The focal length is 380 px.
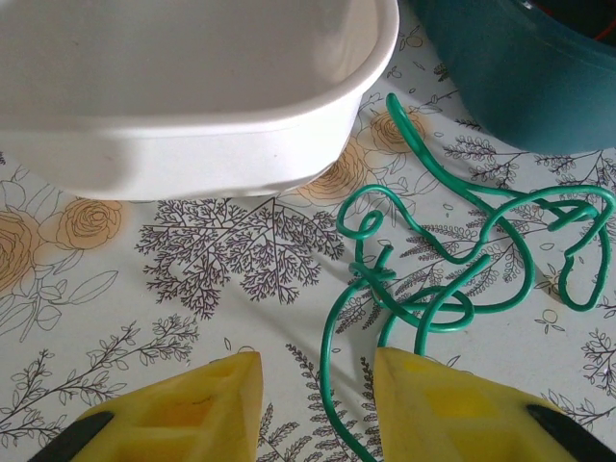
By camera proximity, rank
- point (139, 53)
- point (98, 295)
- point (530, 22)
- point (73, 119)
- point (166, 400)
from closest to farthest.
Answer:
point (166, 400), point (73, 119), point (530, 22), point (98, 295), point (139, 53)

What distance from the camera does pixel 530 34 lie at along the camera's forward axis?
125mm

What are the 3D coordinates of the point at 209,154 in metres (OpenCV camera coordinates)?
(-0.033, -0.025, 0.120)

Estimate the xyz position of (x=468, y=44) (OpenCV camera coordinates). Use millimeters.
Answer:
(69, -82, 162)

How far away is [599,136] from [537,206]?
36 mm

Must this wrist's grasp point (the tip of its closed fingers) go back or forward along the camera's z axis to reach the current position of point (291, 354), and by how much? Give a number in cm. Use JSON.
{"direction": "forward", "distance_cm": 4.6}

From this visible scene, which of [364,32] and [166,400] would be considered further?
[364,32]

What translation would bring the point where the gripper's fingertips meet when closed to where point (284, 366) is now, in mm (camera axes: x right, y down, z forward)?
(-12, 15, 44)

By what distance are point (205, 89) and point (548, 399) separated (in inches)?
7.89

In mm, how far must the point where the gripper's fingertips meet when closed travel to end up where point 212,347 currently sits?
62

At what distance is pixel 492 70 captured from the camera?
0.501 ft

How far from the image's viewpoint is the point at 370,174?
0.17 meters

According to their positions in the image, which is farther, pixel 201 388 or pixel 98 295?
pixel 98 295

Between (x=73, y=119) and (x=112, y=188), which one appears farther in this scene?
(x=112, y=188)

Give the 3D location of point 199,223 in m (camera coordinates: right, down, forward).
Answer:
(-0.048, -0.003, 0.161)

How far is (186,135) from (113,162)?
0.114 feet

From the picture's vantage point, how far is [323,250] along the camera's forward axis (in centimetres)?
15.7

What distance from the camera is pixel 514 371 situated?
13.9cm

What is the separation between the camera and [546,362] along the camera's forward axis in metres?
0.14

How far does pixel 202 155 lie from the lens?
12.0 centimetres

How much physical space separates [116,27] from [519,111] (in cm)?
21.0

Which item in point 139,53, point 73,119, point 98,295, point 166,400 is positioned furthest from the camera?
point 139,53

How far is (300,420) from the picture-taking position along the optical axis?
13.1 cm

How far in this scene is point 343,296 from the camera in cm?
14.9

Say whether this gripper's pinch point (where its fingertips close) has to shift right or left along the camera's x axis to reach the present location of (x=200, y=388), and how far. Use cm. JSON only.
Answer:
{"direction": "left", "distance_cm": 2.3}

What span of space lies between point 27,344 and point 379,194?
0.15 metres

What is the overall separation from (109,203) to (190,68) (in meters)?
0.08
